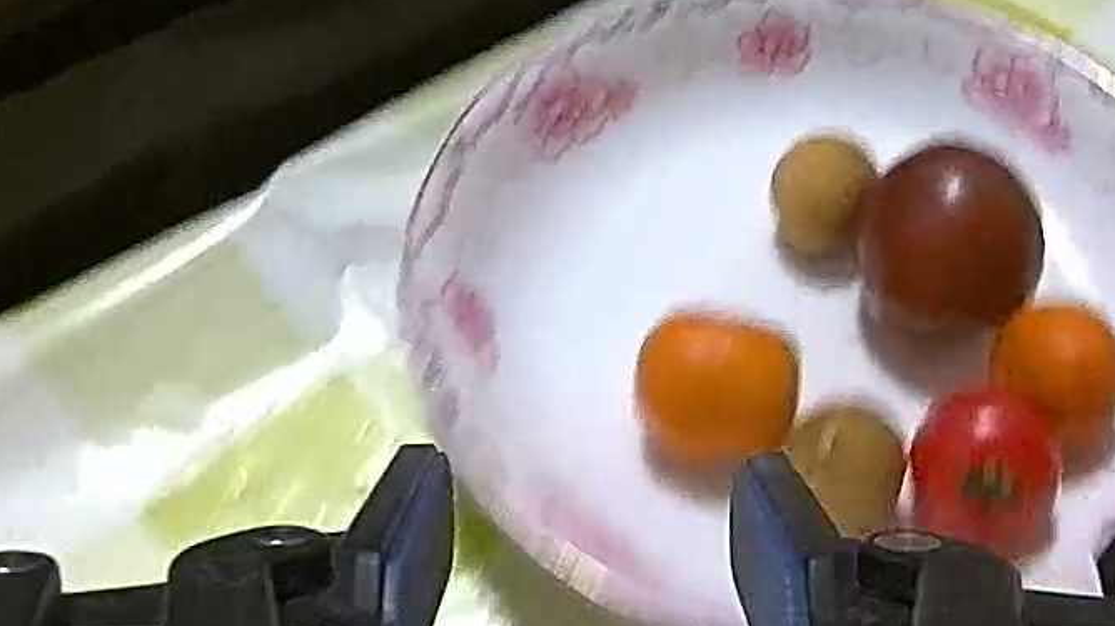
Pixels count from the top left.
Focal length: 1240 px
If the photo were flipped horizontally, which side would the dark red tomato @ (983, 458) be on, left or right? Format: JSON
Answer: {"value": "left"}
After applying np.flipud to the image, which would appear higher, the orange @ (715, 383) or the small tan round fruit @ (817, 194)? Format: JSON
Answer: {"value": "the orange"}
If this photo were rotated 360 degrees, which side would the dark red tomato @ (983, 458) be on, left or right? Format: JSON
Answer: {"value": "right"}
